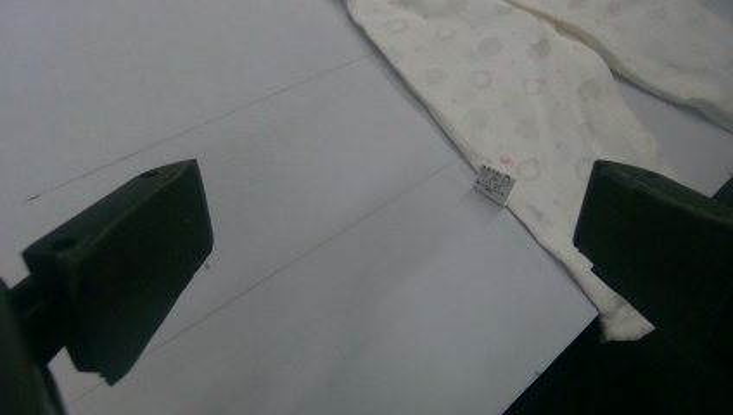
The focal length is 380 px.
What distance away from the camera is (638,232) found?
7.3 centimetres

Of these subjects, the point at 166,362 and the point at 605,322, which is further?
the point at 605,322

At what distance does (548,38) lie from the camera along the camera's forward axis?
262mm

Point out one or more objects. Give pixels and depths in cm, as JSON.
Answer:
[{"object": "small white care label", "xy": [495, 184], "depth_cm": 19.7}]

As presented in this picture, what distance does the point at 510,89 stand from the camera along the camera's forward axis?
9.59 inches

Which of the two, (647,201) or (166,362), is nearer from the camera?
(647,201)

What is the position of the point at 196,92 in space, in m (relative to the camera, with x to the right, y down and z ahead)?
(-0.096, -0.065, 0.211)

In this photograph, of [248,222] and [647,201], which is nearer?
[647,201]

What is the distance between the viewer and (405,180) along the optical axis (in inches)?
8.07

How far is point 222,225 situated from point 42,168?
3.56 inches

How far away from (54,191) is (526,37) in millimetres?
298

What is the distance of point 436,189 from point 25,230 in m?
0.194

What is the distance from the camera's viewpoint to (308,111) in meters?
0.217

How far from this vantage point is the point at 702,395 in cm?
17.4

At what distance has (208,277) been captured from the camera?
167mm

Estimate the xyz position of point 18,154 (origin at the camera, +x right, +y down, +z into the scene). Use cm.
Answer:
(-16.7, -2.5, 17.9)

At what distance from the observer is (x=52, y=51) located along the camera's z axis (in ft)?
0.687
